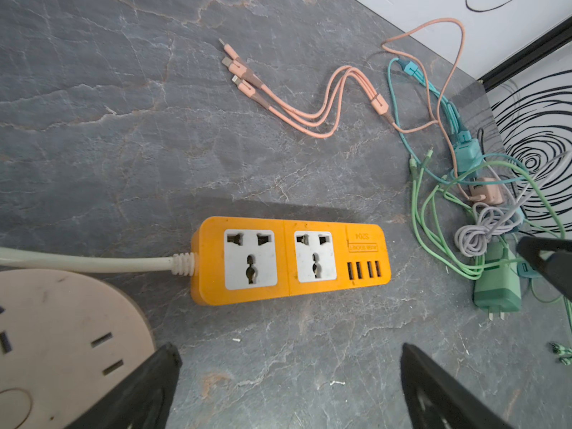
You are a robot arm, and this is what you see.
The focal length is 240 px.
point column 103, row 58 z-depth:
0.169 metres
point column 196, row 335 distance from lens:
0.151 metres
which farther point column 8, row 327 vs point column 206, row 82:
point column 206, row 82
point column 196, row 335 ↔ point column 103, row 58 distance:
0.187 metres
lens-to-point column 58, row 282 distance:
0.107 metres
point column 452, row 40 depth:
0.495 metres
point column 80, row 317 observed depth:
0.107 metres
